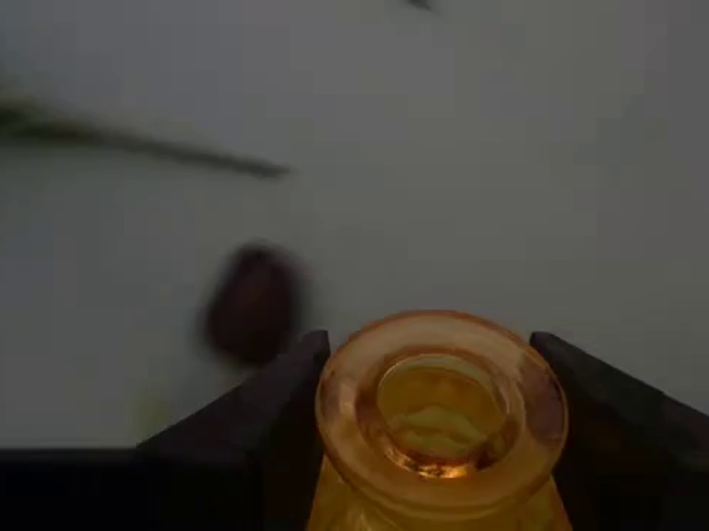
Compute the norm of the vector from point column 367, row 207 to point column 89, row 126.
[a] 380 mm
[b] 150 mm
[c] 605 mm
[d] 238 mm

[b]

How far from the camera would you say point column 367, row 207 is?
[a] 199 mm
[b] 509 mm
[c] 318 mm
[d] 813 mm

[a]

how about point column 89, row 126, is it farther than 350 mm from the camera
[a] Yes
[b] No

[b]

